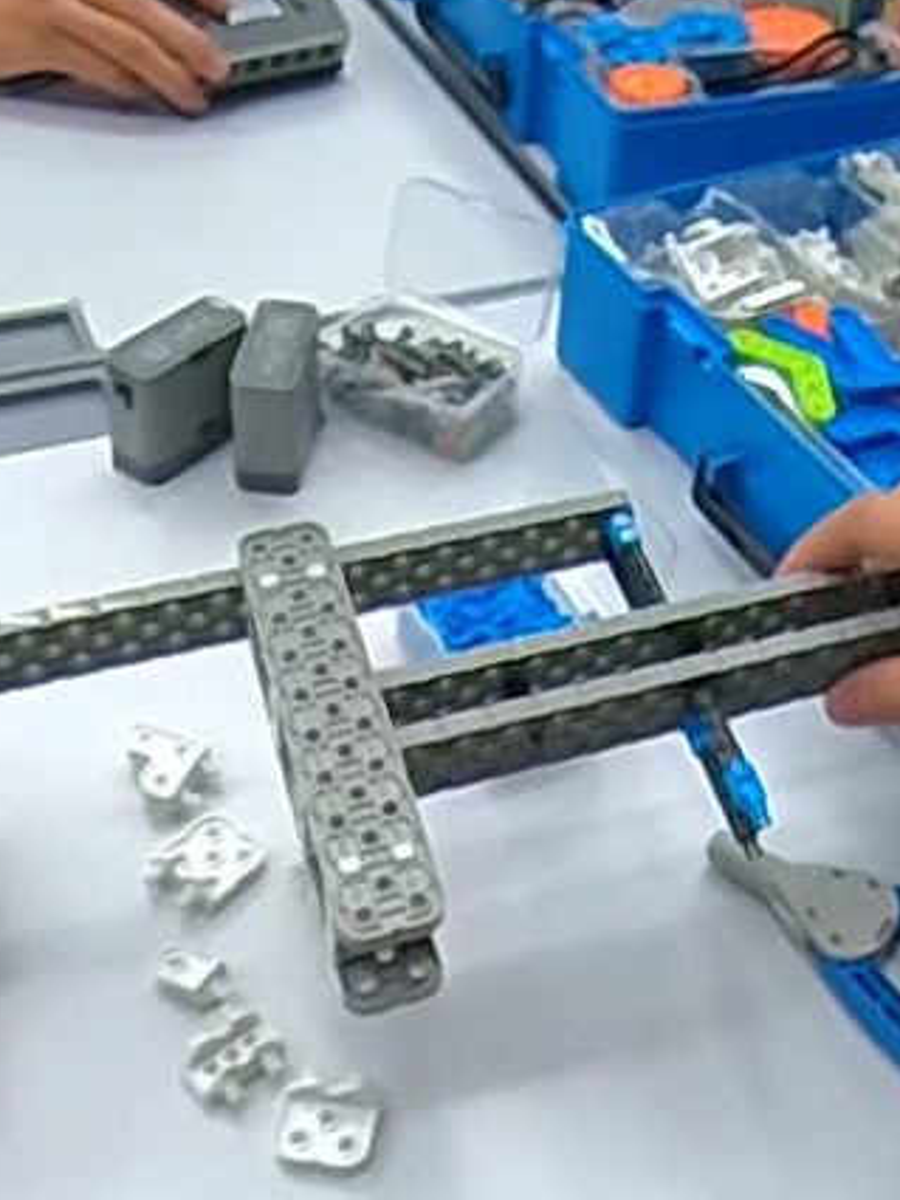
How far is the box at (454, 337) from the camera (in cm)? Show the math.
Endpoints: (488, 199), (398, 439)
True size: about 10.5 cm
Apparent size = sqrt((488 - 398)^2 + (439 - 199)^2) = 256 px
Focal length: about 1650 px
Distance from the camera = focal length * true size / apparent size = 1650 * 10.5 / 256 = 67.7 cm
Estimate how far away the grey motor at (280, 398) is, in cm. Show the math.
Endpoints: (275, 299), (275, 494)
True size: about 7.3 cm
Apparent size = 494 - 299 = 195 px
Distance from the camera = focal length * true size / apparent size = 1650 * 7.3 / 195 = 61.8 cm
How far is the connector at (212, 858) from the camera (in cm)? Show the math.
Endpoints: (163, 900), (240, 828)
True size: about 3.1 cm
Apparent size = sqrt((240 - 163)^2 + (900 - 828)^2) = 105 px
Distance from the camera = focal length * true size / apparent size = 1650 * 3.1 / 105 = 48.7 cm
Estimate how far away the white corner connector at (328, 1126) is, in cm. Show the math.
Endpoints: (275, 1125), (381, 1125)
True size: about 2.7 cm
Apparent size = 381 - 275 = 106 px
Distance from the camera = focal length * true size / apparent size = 1650 * 2.7 / 106 = 42.0 cm
